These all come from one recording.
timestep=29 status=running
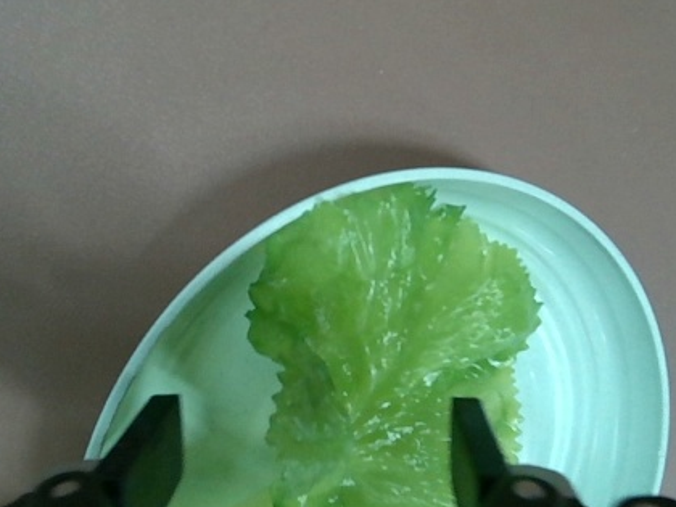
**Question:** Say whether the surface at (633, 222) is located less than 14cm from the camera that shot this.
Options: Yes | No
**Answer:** No

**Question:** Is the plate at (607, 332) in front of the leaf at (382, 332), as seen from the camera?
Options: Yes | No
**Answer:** No

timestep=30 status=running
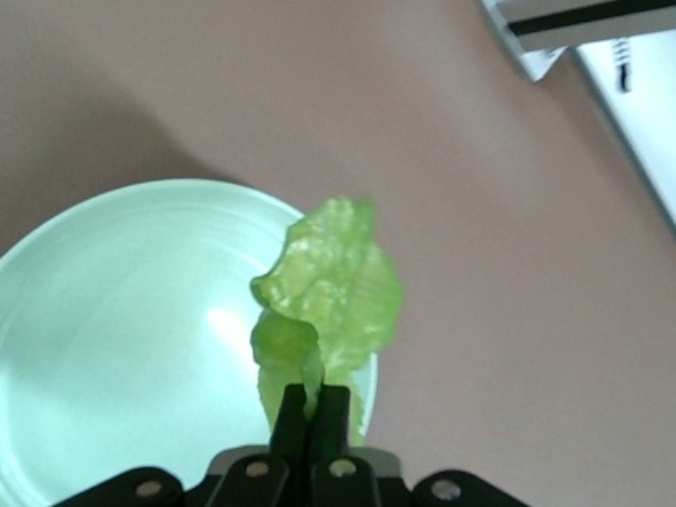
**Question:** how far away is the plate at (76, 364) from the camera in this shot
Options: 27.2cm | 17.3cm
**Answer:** 27.2cm

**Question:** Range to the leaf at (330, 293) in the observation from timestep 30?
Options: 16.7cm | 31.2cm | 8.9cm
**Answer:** 16.7cm

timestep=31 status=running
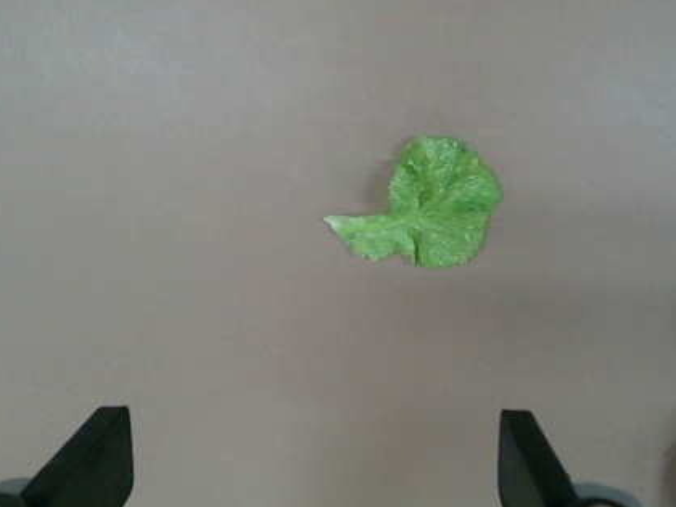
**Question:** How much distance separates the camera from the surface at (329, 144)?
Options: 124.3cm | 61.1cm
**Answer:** 61.1cm

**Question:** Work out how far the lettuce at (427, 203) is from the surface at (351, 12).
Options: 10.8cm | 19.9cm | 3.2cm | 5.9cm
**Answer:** 19.9cm

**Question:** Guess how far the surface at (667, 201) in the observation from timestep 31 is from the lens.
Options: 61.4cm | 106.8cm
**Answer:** 61.4cm

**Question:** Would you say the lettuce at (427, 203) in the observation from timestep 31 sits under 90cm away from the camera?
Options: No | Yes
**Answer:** Yes

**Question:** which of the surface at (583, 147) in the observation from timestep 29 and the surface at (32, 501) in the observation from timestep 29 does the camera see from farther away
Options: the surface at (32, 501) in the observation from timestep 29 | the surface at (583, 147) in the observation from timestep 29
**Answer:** the surface at (583, 147) in the observation from timestep 29

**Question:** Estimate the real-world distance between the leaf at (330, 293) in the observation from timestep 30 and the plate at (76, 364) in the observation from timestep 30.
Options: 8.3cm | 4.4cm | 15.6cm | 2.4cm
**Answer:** 15.6cm

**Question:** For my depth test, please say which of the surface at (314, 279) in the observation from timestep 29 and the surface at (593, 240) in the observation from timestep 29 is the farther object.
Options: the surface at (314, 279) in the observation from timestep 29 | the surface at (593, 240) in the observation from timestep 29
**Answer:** the surface at (593, 240) in the observation from timestep 29

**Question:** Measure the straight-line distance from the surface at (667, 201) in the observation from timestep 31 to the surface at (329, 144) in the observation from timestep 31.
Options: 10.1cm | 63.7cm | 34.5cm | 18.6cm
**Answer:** 34.5cm

